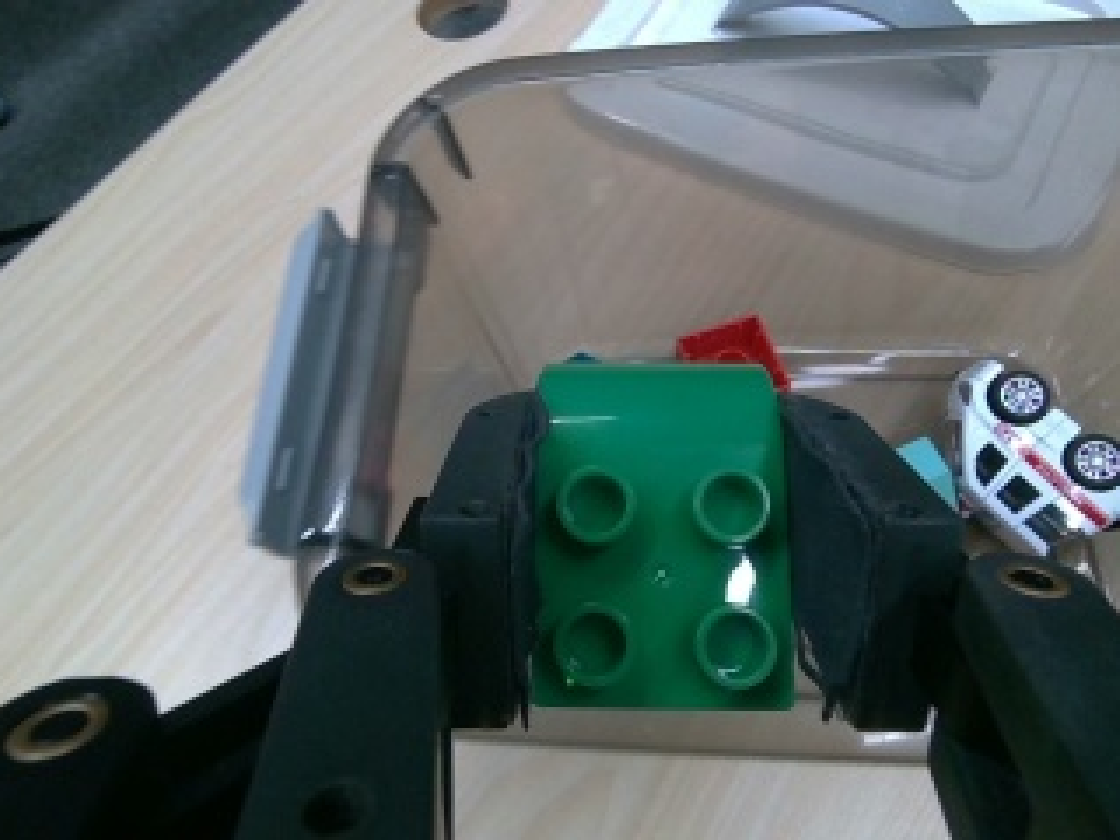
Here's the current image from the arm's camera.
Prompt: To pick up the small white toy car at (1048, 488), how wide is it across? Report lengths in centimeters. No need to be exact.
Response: About 4 centimeters.

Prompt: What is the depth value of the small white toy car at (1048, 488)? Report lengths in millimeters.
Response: About 227 millimeters.

